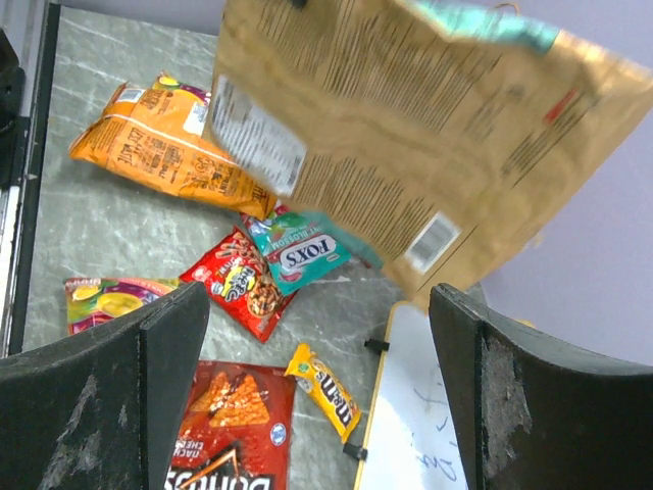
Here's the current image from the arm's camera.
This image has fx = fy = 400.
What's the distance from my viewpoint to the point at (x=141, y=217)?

565 mm

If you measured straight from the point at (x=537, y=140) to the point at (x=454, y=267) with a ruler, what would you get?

107 mm

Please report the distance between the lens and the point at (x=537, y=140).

219 mm

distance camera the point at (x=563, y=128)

208 mm

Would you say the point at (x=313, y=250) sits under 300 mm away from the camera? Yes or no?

No

